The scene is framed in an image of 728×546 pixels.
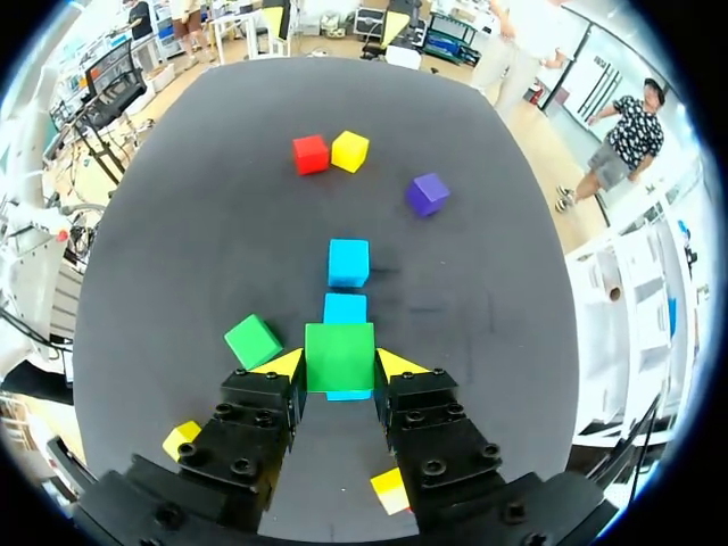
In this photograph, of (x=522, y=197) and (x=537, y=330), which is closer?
(x=537, y=330)

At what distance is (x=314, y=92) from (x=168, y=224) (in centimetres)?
29.8

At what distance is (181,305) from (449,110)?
1.603 ft

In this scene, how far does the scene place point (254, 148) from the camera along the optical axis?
25.7cm

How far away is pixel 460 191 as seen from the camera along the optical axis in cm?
26.2

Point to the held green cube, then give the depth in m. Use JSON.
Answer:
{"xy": [340, 357], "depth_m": 0.096}

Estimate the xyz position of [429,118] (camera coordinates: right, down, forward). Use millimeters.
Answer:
(129, -235, 318)

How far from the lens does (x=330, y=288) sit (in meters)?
0.203

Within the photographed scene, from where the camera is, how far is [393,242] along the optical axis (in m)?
0.226

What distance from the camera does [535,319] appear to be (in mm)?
210

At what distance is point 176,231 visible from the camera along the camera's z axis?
207 mm

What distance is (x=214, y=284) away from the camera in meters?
0.192

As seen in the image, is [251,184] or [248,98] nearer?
[251,184]

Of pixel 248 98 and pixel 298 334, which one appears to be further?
pixel 248 98

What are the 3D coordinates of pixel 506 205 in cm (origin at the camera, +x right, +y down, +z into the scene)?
(21.2, -8.1, 26.7)

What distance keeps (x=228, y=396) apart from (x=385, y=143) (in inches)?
12.06

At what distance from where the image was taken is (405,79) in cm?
37.3

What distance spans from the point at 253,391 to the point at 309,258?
0.154 metres
